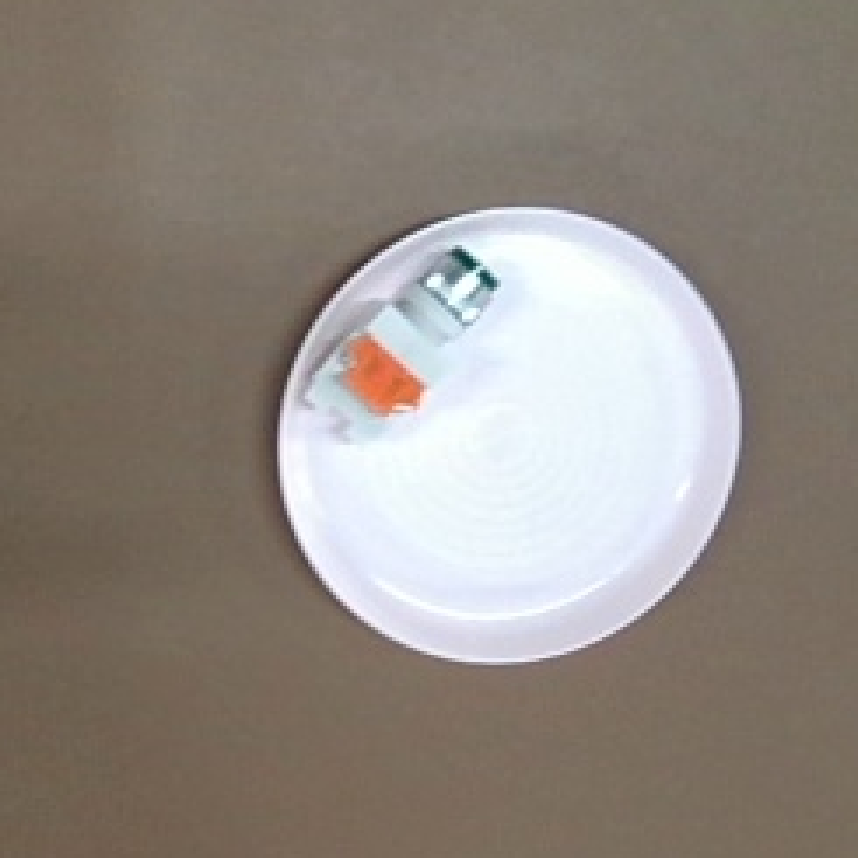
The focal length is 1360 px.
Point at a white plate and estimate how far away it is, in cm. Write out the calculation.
Pixel: (523, 516)
Edge pixels: (281, 434), (737, 434)
Span in pixels = 737 - 281 = 456 px
Physical span ~ 18.3 cm
Depth = focal length * physical span / span in pixels = 1360 * 18.3 / 456 = 54.6 cm
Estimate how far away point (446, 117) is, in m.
0.522
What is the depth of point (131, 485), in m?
0.557
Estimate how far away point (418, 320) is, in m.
0.519
